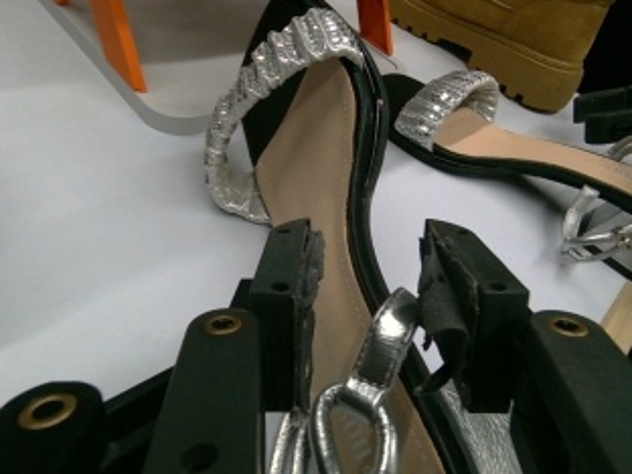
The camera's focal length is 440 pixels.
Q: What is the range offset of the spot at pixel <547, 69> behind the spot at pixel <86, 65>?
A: 5.1 inches
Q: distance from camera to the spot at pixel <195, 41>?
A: 12.7 inches
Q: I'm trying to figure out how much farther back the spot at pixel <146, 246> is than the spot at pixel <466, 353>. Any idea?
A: 4.9 inches
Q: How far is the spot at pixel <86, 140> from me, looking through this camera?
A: 9.2 inches
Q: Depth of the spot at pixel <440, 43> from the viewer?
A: 19.1 inches
